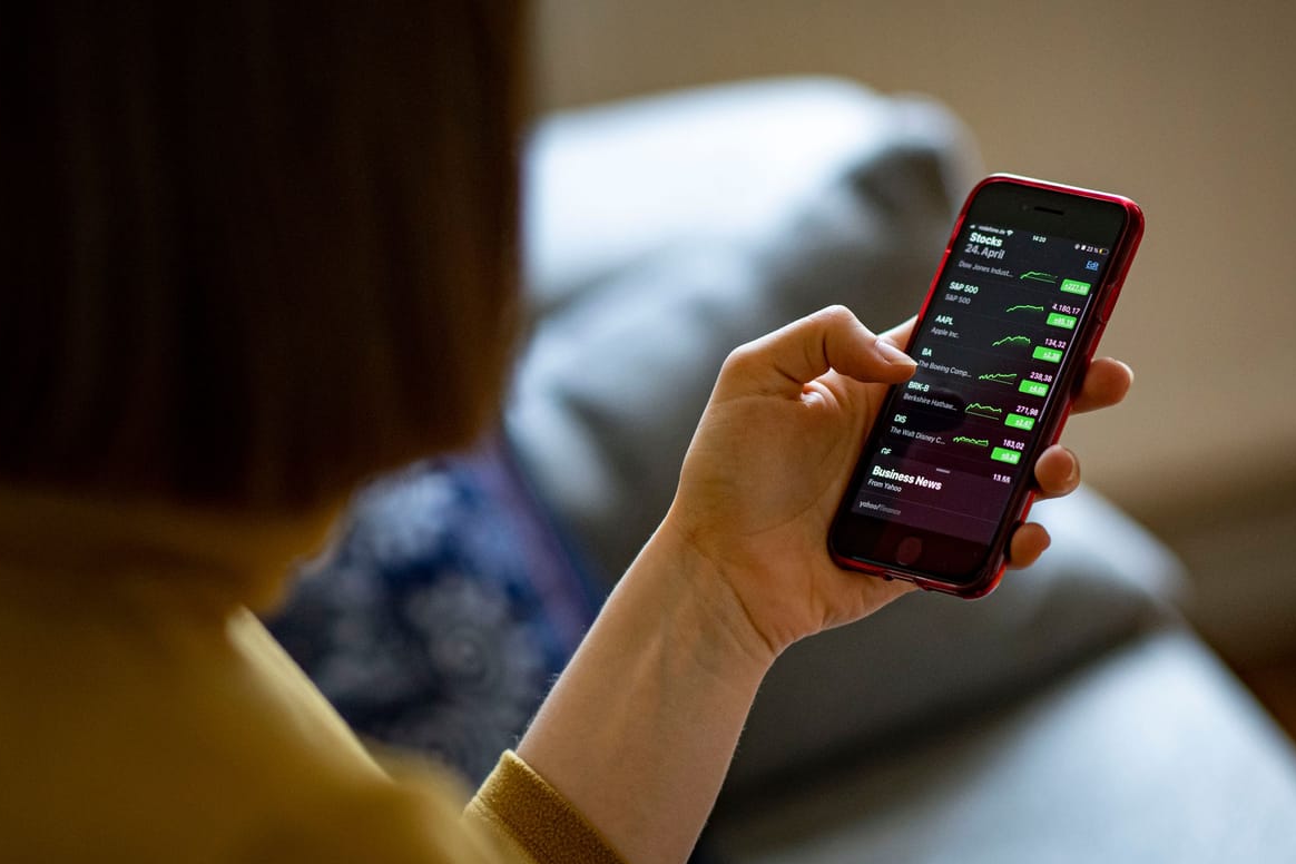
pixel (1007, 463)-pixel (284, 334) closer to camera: pixel (284, 334)
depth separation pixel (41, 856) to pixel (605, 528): 21.3 inches
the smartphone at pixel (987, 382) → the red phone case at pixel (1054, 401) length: 0.9 inches
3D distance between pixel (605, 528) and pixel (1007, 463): 12.8 inches
